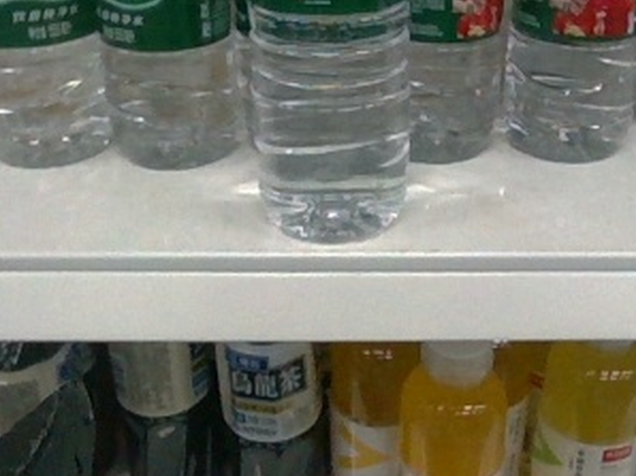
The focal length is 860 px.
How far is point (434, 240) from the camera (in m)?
0.357
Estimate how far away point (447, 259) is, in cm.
34.6
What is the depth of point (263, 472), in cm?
53.8
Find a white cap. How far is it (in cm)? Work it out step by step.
Position in the image: (464, 363)
Endpoints: (425, 363), (491, 363)
Span in the image = 491 - 425 = 66 px
Actual span ≈ 3.6 cm
Distance from the camera = focal length · actual span / span in the image = 860 · 3.6 / 66 = 46.9 cm
